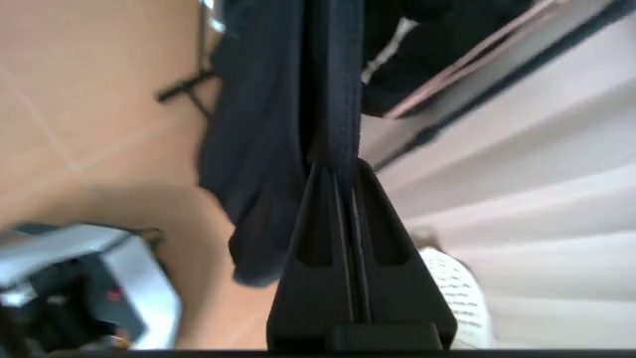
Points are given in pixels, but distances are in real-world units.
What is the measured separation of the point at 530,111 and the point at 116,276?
1118 mm

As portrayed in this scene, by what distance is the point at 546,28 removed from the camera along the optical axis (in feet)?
1.91

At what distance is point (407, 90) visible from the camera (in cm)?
71.9

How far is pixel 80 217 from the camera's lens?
1.12 m

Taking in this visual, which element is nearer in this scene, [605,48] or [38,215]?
[605,48]

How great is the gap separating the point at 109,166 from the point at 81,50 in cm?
50.5

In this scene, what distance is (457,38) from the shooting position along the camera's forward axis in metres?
0.57

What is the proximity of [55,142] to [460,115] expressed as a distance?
4.383 feet

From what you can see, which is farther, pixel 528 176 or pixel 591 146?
pixel 528 176

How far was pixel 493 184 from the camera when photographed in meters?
0.85

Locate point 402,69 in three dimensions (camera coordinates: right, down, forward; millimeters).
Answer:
(181, -228, 679)

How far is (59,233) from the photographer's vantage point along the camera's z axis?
87.2 cm

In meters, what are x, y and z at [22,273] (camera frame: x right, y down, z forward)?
(-0.754, 0.246, 0.824)

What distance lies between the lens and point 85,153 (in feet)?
3.89

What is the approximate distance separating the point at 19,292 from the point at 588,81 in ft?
4.57

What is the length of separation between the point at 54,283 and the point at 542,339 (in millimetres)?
1456

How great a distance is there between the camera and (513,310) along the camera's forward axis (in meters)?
1.09

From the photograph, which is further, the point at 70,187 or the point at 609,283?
the point at 70,187

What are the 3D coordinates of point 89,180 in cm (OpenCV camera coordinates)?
(-81.9, 0.8, 116.6)

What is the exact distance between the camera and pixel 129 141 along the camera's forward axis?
124.9cm

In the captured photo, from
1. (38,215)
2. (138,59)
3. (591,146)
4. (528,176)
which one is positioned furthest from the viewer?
(138,59)

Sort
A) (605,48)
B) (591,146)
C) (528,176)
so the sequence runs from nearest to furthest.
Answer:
(605,48) < (591,146) < (528,176)

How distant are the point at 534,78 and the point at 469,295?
88.5 cm
